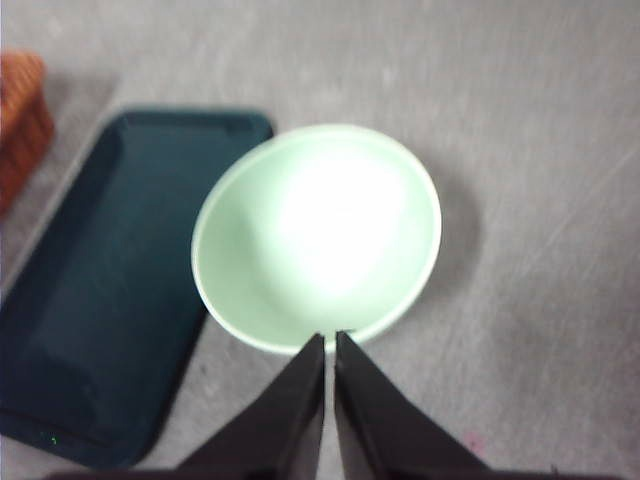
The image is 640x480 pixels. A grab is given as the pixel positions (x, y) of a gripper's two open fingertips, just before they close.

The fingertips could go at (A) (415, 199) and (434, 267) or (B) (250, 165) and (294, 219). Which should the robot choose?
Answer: B

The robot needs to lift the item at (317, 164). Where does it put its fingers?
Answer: [[385, 240], [465, 223]]

